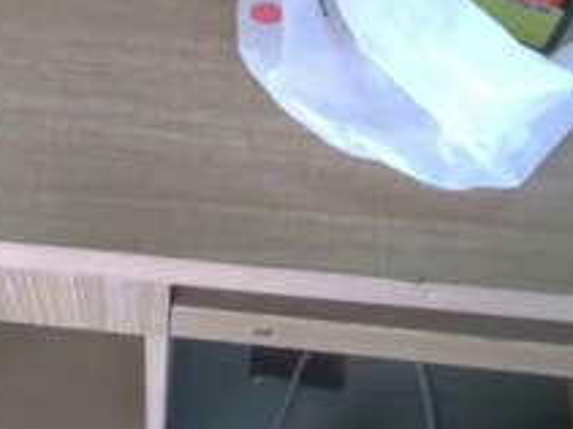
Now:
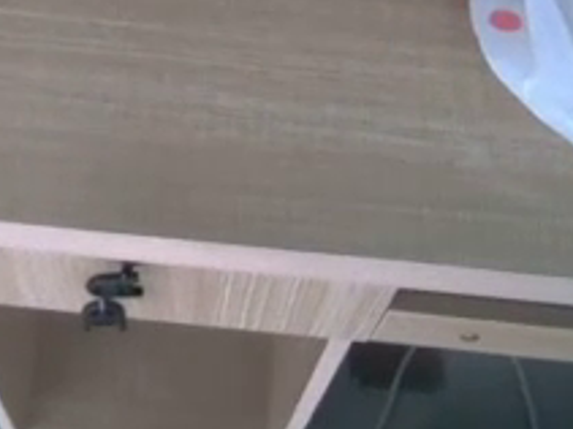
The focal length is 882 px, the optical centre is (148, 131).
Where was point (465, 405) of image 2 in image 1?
[364, 404]
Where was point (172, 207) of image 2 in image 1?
out of view
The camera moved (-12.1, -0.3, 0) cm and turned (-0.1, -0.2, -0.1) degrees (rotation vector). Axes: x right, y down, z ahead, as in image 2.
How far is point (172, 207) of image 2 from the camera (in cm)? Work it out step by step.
Same point in image 1: out of view, so can't triangulate
Depth by eye: about 43.1 cm
